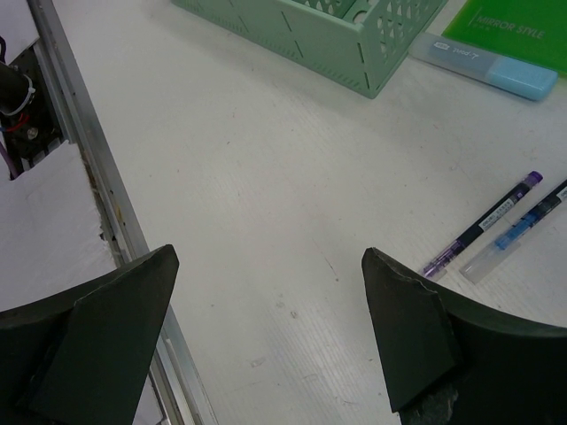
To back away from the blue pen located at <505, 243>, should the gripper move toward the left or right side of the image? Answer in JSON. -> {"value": "left"}
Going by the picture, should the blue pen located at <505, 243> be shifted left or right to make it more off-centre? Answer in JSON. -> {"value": "right"}
